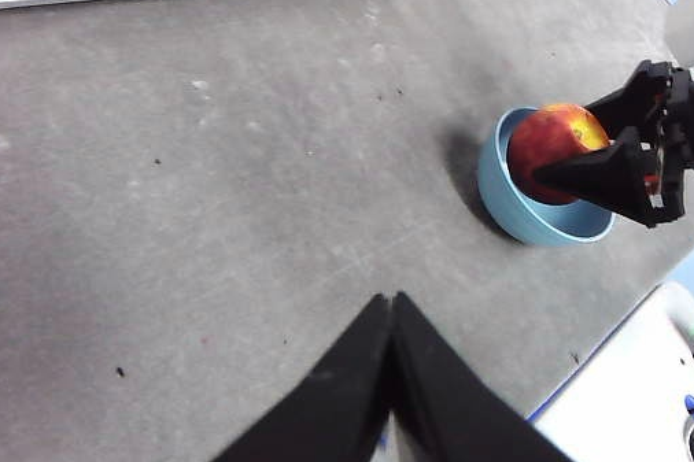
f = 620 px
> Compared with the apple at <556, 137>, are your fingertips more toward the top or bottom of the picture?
bottom
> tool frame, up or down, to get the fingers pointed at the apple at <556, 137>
down
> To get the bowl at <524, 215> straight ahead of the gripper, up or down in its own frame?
down
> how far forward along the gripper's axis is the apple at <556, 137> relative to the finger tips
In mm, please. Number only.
333
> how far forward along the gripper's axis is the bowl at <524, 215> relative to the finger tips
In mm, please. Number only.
301
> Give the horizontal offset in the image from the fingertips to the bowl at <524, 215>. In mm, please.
right 94
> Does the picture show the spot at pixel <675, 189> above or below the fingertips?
above
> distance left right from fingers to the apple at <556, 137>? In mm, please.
right 120
